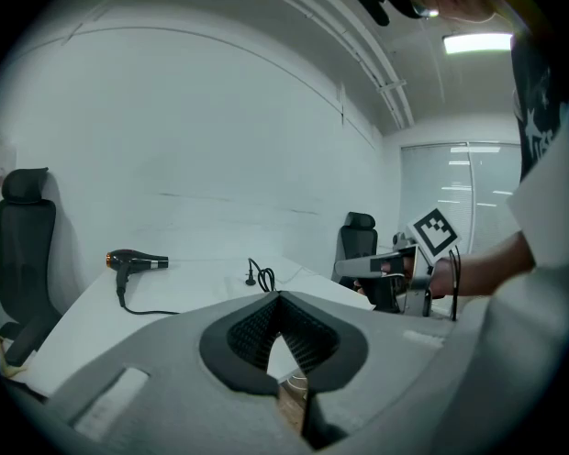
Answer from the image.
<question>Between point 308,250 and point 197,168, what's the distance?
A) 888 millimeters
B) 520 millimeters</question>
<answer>A)</answer>
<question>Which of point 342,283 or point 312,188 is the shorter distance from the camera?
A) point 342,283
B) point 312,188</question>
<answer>B)</answer>
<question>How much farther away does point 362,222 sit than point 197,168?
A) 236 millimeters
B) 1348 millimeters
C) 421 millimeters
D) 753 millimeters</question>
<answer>D)</answer>
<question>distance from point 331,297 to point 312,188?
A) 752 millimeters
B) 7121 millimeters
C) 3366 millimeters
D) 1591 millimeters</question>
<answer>A)</answer>
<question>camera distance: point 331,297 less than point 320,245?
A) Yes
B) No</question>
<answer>A)</answer>
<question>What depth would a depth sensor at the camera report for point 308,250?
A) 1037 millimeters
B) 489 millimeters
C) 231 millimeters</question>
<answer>A)</answer>
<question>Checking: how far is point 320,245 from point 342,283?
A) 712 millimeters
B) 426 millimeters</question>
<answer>B)</answer>
